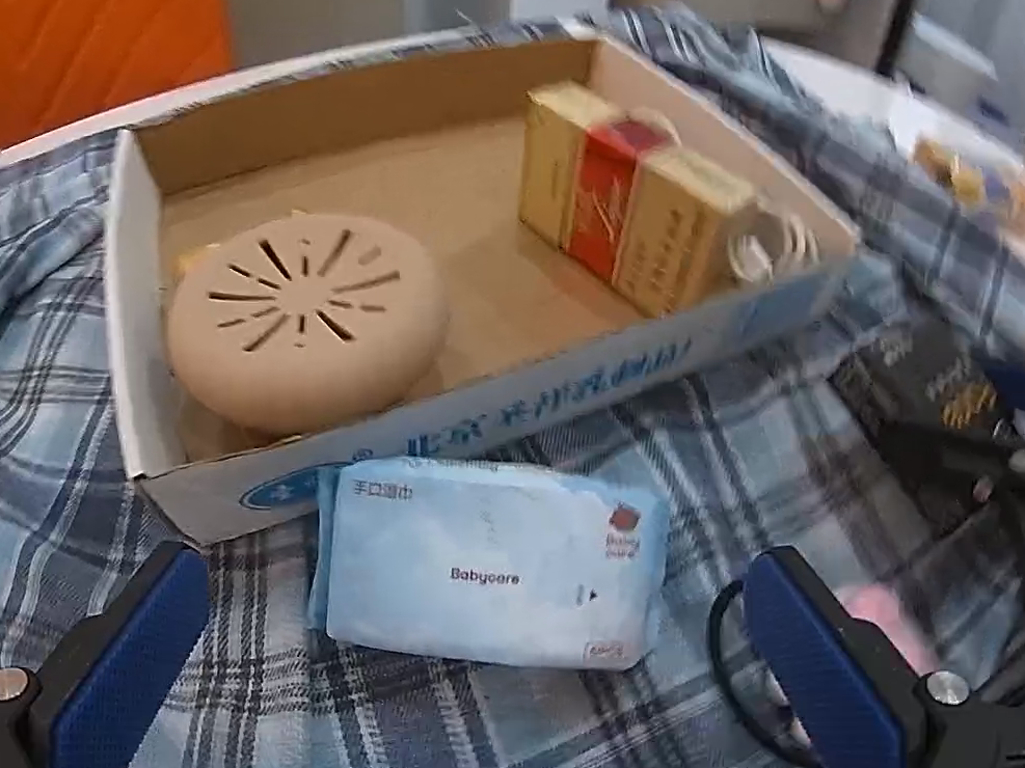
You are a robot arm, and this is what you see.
### If the round beige vented disc were picked up and set down at the blue tissue pack, which way would it have moved across the image: left or right?
right

### Which is it for the shallow cardboard box at (413, 141) to reach the round beige vented disc: farther from the camera, or closer to it?
closer

### To get to the shallow cardboard box at (413, 141), what vertical direction in the photo does the blue tissue pack need to move in?
up

### can you tell me if the blue tissue pack is down or up from the round beige vented disc in the picture?
down

### The blue tissue pack is fixed in place. Closer to the camera or farther from it: which way does the shallow cardboard box at (413, 141) have to go to reach it?
closer

